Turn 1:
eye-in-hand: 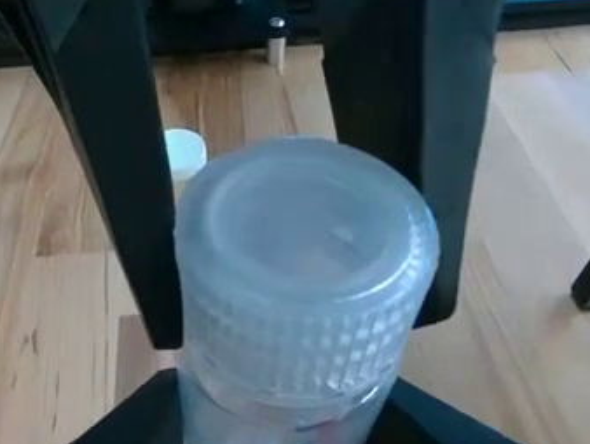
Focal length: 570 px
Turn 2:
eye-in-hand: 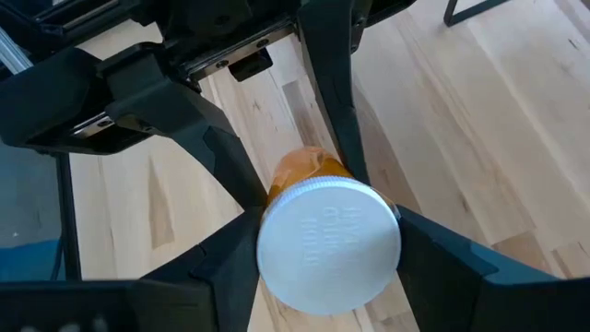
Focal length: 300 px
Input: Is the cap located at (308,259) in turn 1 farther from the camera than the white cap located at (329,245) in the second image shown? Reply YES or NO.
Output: NO
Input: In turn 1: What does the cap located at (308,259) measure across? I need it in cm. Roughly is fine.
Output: 3 cm
